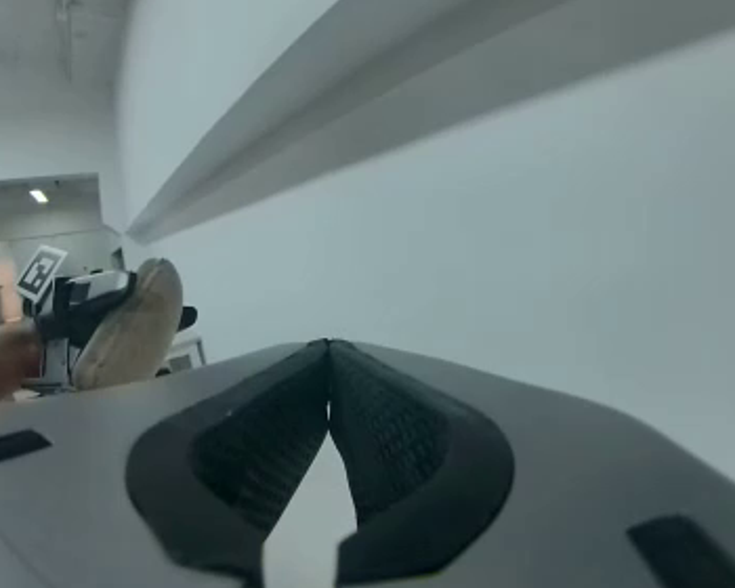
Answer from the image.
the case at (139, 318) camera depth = 254 mm.
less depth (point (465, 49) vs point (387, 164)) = Point (465, 49).
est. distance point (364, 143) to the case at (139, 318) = 498 mm.
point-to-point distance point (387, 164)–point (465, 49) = 247 mm.
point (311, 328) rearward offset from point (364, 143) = 320 mm.
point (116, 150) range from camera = 2351 mm.
